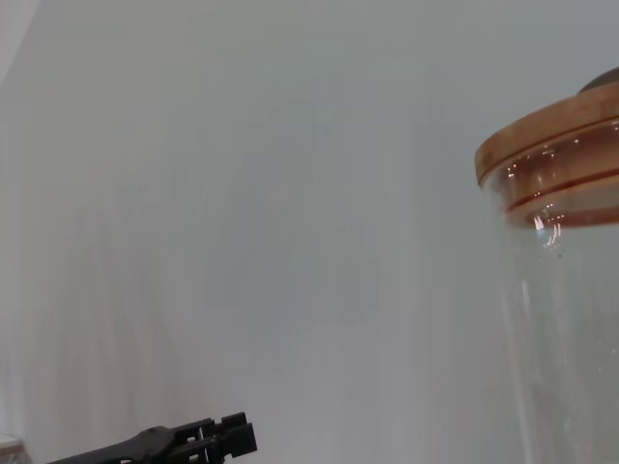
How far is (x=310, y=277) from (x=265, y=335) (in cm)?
7.1

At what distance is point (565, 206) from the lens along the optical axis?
25.9 cm

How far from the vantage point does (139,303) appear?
0.636 meters

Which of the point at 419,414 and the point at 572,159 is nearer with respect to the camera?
the point at 572,159

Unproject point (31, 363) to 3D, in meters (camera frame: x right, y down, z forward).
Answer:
(-0.424, 0.194, 0.881)

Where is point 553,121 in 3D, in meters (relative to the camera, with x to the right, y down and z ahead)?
(0.096, -0.045, 0.239)

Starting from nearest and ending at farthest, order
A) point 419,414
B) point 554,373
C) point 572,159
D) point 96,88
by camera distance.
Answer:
point 572,159
point 554,373
point 419,414
point 96,88

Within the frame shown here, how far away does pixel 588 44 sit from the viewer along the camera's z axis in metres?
0.303

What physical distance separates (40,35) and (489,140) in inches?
32.41

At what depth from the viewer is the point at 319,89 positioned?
43.7 cm

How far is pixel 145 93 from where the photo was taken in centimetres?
62.9

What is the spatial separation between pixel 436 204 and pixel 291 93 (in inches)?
6.37

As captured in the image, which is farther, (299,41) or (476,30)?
(299,41)

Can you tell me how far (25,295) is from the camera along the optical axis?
0.896m

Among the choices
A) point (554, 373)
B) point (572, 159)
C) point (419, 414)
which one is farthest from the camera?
point (419, 414)

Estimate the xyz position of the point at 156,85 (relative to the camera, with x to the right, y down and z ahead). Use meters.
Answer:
(-0.166, -0.154, 0.613)

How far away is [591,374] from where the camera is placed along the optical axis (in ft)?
0.922

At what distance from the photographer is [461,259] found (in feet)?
1.157

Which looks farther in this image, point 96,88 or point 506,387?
point 96,88

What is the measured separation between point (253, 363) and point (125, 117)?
340 millimetres

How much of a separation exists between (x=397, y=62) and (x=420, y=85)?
0.95 inches

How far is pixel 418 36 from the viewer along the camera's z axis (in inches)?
14.67

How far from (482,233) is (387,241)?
6.9cm
